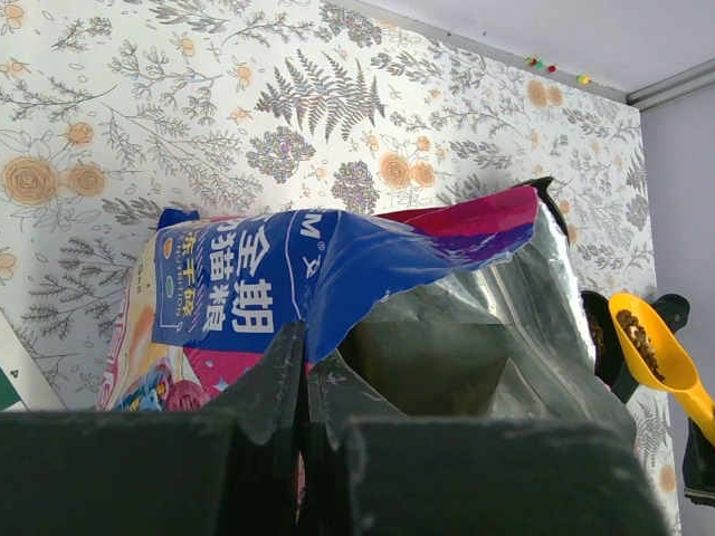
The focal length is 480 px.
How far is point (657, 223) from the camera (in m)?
0.776
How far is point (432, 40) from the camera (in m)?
0.592
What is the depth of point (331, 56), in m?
0.520
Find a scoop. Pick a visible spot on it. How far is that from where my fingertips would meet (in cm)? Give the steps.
Where the fingertips would meet: pixel (303, 333), depth ≈ 14.9 cm
Scoop: pixel (682, 384), depth ≈ 51.1 cm
Ahead = object depth - fingertip depth = 51.1 - 14.9 = 36.2 cm
Right of the fingertips ≈ 40.2 cm
Down from the fingertips ≈ 10.1 cm
Straight-line distance = sqrt(ahead^2 + right^2 + down^2) = sqrt(36.2^2 + 40.2^2 + 10.1^2) = 55.0 cm
